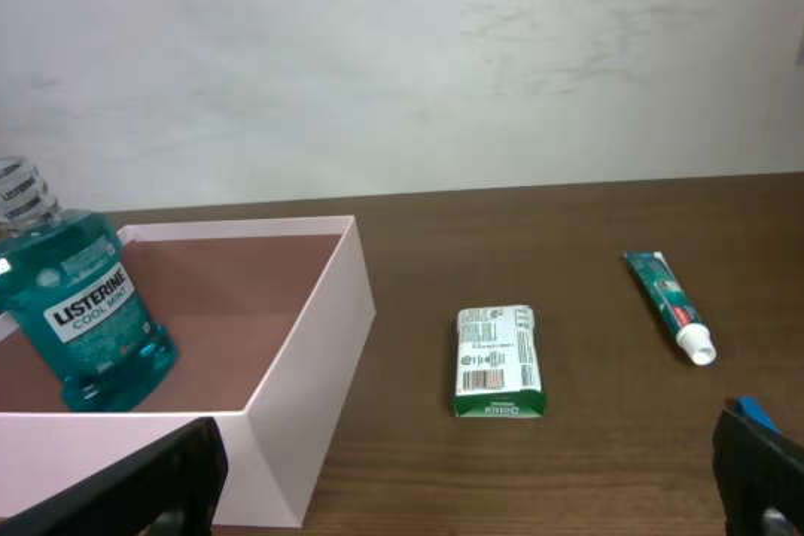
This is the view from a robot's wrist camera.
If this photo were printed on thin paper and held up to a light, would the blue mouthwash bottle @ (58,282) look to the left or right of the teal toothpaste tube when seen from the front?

left

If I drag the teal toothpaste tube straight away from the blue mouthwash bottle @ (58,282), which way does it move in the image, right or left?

right

